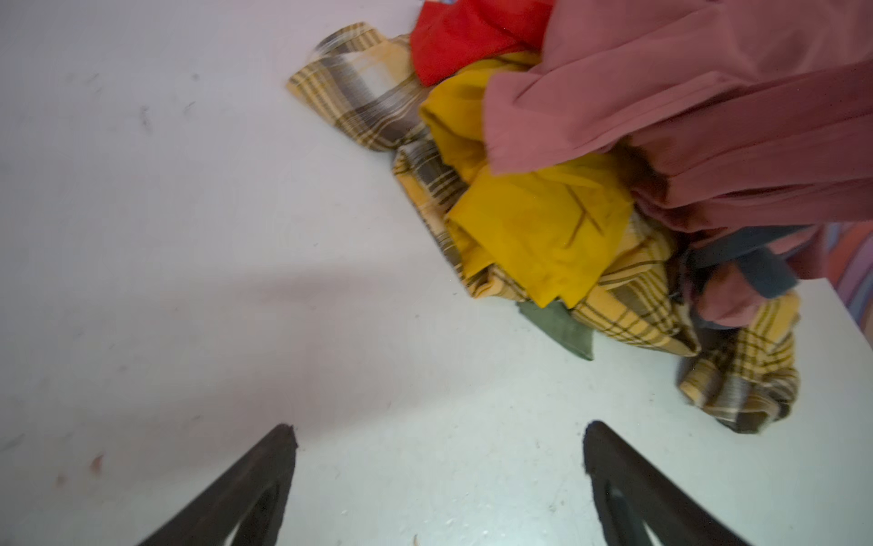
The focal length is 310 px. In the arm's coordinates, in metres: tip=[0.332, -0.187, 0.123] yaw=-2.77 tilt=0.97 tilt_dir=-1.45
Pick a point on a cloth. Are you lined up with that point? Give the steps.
Cloth: at (465, 31)
Where the gripper would land, going straight down: (374, 438)
Gap right in the picture: about 0.037 m
Gap up in the picture: about 0.285 m
Picture right, in the arm's axes = (cos(yaw), sin(yaw)) = (cos(-2.77), sin(-2.77)) = (-0.932, -0.363)
Picture up, in the arm's axes = (-sin(yaw), cos(yaw)) = (0.363, -0.932)
Move = gap right * picture right + gap up * picture up = 0.037 * (-0.932, -0.363) + 0.285 * (0.363, -0.932) = (0.069, -0.279) m
Goal = tip + move = (0.332, -0.187) + (0.069, -0.279) = (0.401, -0.466) m
Length of the move = sqrt(0.069^2 + (-0.279)^2) = 0.287 m
Lined up (within 0.02 m)? 0.287 >= 0.02, so no
